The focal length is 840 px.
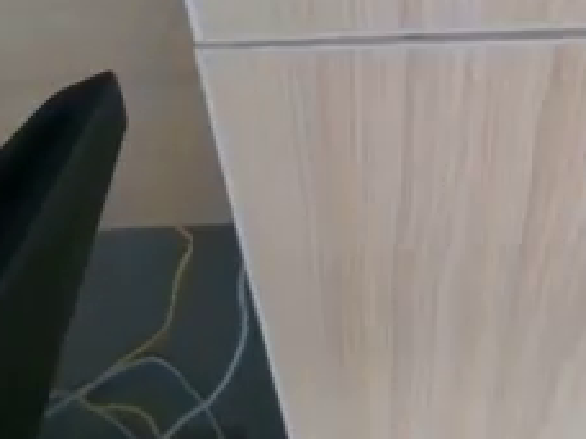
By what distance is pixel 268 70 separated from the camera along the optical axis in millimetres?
402

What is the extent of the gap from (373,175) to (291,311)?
0.156 metres

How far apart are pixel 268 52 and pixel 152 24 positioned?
2.098 ft

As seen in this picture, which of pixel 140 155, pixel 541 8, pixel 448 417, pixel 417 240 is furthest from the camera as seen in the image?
pixel 140 155

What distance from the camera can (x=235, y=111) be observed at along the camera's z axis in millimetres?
429

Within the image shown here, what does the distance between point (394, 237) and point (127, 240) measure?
2.709 feet

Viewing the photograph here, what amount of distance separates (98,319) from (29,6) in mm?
466

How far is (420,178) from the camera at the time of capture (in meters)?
0.481

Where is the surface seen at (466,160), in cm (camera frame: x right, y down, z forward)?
(9.8, -3.3, 46.7)

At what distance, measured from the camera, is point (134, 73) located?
3.490 ft

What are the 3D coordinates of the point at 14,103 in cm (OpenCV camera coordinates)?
(-35.1, -15.1, 111.5)

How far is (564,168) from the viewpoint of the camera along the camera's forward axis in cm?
47.7

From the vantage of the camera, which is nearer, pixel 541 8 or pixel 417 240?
pixel 541 8

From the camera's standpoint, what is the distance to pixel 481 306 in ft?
2.001

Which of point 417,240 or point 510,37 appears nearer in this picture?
point 510,37

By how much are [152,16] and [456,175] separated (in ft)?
1.987

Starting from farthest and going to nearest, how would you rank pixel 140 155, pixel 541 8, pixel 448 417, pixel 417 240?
pixel 140 155, pixel 448 417, pixel 417 240, pixel 541 8

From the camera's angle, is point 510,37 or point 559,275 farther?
point 559,275

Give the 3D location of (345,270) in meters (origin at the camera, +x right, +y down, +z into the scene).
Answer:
(0.037, 0.033, 0.564)

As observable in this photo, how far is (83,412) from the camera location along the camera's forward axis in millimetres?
1186

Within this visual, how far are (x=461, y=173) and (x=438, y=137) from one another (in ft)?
0.125

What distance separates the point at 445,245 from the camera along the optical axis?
543 millimetres

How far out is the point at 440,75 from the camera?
1.336ft
